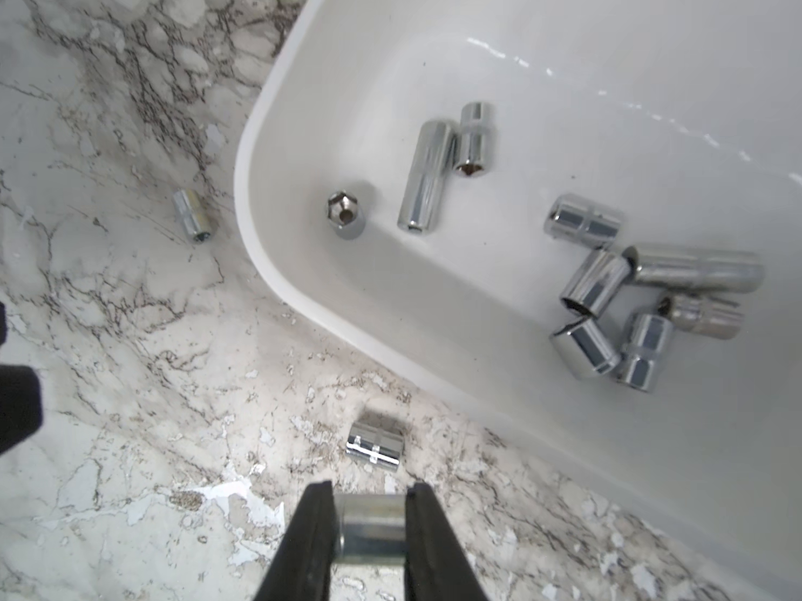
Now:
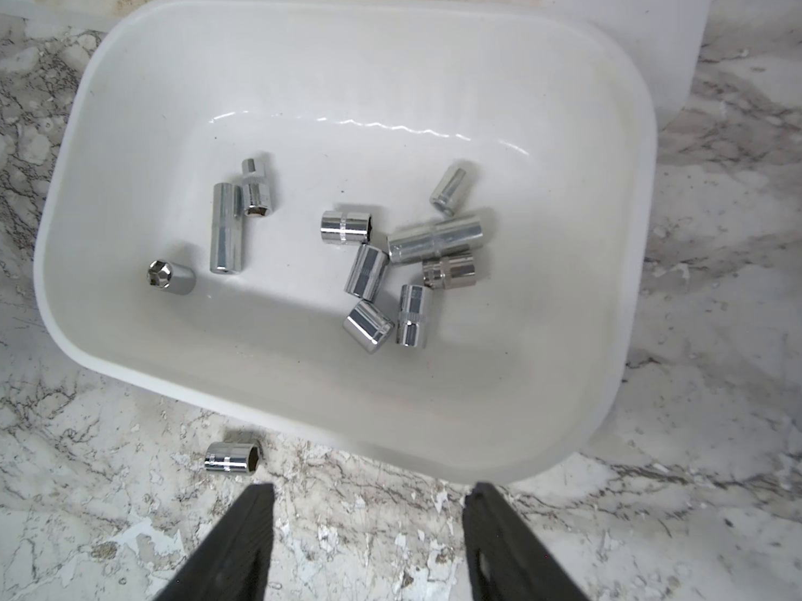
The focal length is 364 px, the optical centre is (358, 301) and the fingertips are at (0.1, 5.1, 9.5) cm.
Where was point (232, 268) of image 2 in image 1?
[425, 227]
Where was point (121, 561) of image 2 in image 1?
[205, 517]
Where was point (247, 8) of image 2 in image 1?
out of view
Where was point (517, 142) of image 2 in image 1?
out of view
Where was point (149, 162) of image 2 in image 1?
[358, 67]
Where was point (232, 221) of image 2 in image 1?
[437, 171]
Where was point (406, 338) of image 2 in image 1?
[633, 376]
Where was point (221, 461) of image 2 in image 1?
[368, 449]
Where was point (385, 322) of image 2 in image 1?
[615, 351]
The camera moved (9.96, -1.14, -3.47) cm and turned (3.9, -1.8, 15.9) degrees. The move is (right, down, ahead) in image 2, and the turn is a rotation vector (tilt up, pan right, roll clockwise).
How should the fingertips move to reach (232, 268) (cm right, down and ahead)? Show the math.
Same point in image 1: (425, 227)
Lens distortion: small
Corrected for the turn = (425, 227) rotated by (-3.9, 1.8, -15.9) degrees = (416, 235)
Shift in x = 416 − 232 = 184 px
Pixels from centre = 416 − 358 = 58 px
Depth = (focal length × move right − pixels from centre × move ahead) ÷ shift = (364 × 9.96 − 58 × (-3.47)) ÷ 184 = (3625.44 − (-201.26)) ÷ 184 = 3826.7 ÷ 184 = 20.8 cm
Right of the camera = (x − centre x) × depth ÷ focal length = (232 − 358) × 20.8 ÷ 364 = -7.2 cm
Down from the camera = (y − centre y) × depth ÷ focal length = (268 − 301) × 20.8 ÷ 364 = -1.9 cm
From the fingertips = (right, down, depth) − fingertips = (-7.2, -1.9, 20.8) − (0.1, 5.1, 9.5) = (-7.3, -7.0, 11.3) cm
Between the fingers? no
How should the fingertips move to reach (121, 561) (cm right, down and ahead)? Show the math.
Same point in image 1: (205, 517)
Lens distortion: small
Corrected for the turn = (205, 517) rotated by (-3.9, 1.8, -15.9) degrees = (282, 583)
Shift in x = 282 − 121 = 161 px
Pixels from centre = 282 − 358 = -76 px
Depth = (focal length × move right − pixels from centre × move ahead) ÷ shift = (364 × 9.96 − (-76) × (-3.47)) ÷ 161 = (3625.44 − 263.72) ÷ 161 = 3361.72 ÷ 161 = 20.9 cm
Right of the camera ≈ -13.6 cm
Down from the camera ≈ 14.0 cm
From the fingertips = (right, down, depth) − fingertips = (-13.6, 14.0, 20.9) − (0.1, 5.1, 9.5) = (-13.7, 8.9, 11.4) cm
Between the fingers? no
